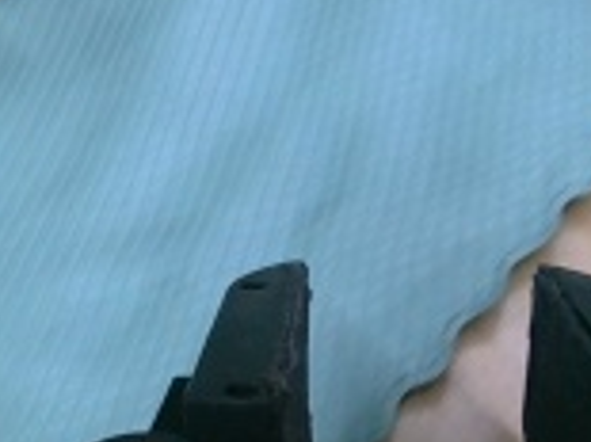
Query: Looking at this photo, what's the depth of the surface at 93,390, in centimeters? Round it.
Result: The camera is 11 centimeters from the surface at 93,390.
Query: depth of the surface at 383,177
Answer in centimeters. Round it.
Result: Estimated at 14 centimeters.
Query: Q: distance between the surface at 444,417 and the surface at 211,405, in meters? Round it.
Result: Somewhere around 0.05 meters.
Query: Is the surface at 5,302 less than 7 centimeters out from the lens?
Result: no
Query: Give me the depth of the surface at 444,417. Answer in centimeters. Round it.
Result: 11 centimeters, roughly.
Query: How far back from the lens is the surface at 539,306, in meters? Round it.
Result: The surface at 539,306 sits about 0.09 meters away.
